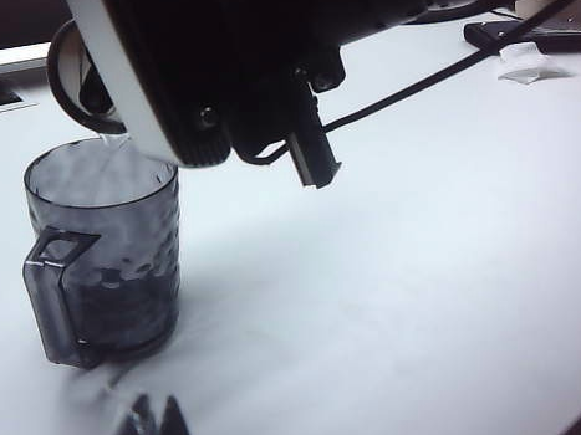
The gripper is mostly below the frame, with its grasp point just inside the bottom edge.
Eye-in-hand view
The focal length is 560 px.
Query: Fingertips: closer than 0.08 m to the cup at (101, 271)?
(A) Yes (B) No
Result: B
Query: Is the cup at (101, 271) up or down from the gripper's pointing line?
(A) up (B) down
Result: B
